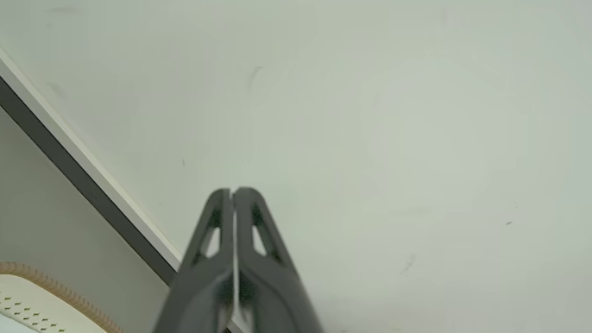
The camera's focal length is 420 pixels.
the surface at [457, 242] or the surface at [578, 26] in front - The surface at [578, 26]
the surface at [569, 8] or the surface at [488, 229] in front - The surface at [569, 8]
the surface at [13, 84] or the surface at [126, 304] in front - The surface at [13, 84]
